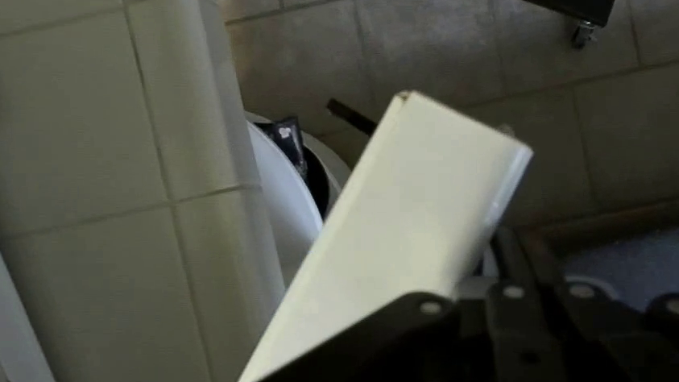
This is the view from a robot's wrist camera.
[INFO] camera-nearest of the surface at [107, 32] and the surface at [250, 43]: the surface at [107, 32]
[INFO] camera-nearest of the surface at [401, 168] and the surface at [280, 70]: the surface at [401, 168]
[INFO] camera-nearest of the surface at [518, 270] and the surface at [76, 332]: the surface at [518, 270]
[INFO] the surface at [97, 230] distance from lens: 19.2 inches
